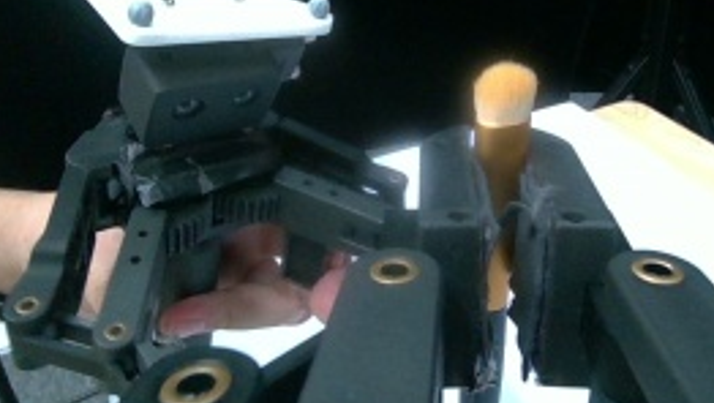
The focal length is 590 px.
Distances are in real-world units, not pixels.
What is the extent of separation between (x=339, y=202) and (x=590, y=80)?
1529 millimetres

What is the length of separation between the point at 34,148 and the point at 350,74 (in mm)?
604

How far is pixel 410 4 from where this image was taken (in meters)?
1.221

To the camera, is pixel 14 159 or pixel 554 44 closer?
pixel 14 159

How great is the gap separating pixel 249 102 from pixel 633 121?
1.853 feet

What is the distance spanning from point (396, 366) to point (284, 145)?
171 millimetres

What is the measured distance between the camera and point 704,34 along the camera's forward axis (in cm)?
136.5

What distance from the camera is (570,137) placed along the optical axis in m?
0.597

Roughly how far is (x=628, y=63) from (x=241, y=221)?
157.8 cm

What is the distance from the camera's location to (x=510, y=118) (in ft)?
0.290

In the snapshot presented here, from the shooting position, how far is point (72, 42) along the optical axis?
105.6 cm

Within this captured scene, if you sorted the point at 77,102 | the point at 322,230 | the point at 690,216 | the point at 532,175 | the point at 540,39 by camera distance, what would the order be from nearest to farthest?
the point at 532,175 < the point at 322,230 < the point at 690,216 < the point at 77,102 < the point at 540,39

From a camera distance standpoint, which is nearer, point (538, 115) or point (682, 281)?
point (682, 281)

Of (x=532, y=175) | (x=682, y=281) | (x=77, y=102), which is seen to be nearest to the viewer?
(x=682, y=281)

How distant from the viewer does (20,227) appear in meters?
0.270

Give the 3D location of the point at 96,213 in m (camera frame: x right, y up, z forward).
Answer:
(-0.080, -0.003, 0.197)

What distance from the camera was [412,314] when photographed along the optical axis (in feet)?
0.206

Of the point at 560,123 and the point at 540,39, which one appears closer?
the point at 560,123

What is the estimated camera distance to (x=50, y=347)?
6.26 inches

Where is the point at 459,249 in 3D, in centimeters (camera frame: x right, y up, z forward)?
(1.3, -0.6, 7.5)

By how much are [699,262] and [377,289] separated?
45.7cm

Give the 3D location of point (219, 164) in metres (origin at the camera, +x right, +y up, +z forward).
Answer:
(-0.045, 0.013, 0.204)

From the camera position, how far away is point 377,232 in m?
0.194
